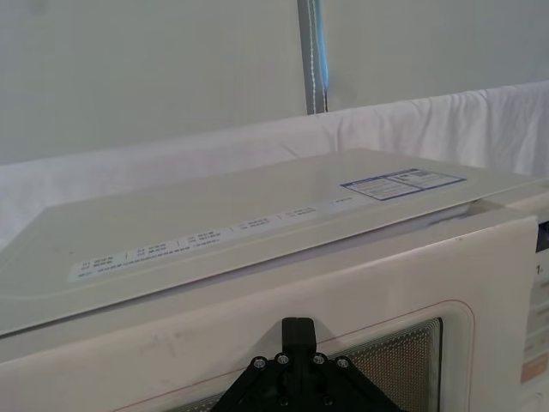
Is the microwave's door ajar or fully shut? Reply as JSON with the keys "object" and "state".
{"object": "microwave door", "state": "ajar"}
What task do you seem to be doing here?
Possibly opening or closing a microwave door
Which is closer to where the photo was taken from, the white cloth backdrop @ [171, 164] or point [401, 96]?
the white cloth backdrop @ [171, 164]
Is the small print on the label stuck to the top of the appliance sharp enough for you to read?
No, the print on the label is too blurry to read.
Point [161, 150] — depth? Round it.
about 49 cm
